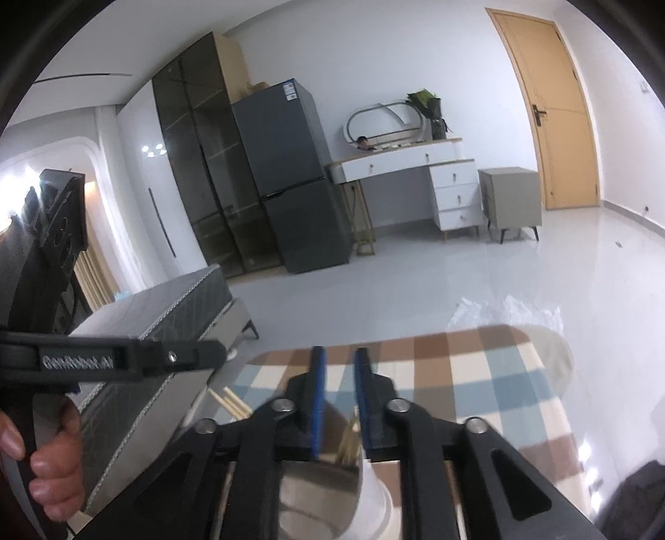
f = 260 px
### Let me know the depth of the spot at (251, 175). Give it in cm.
170.0 cm or so.

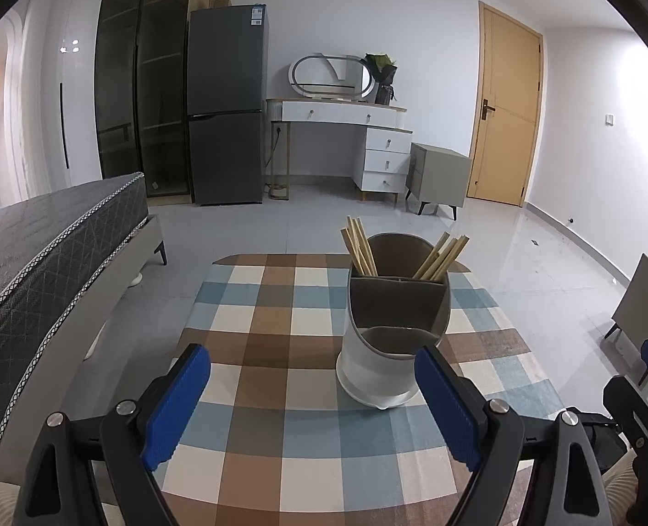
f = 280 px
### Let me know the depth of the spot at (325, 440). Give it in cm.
26.7 cm or so.

